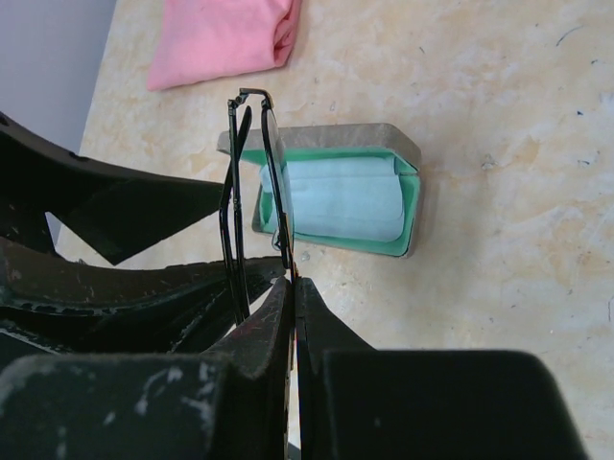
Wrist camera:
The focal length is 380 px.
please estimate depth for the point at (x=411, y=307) 11.4 in
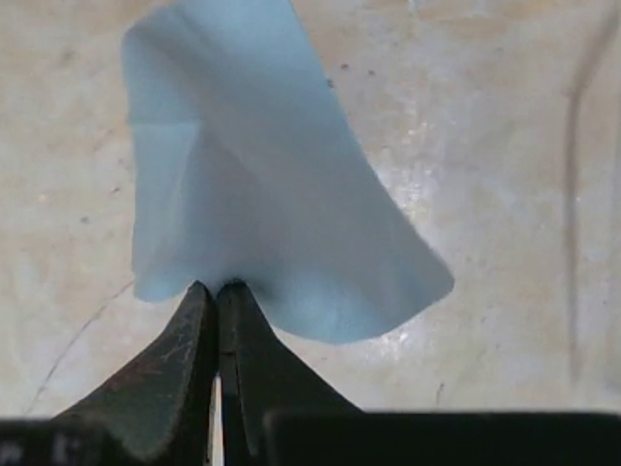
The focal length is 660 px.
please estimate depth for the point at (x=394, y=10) 9.3 in
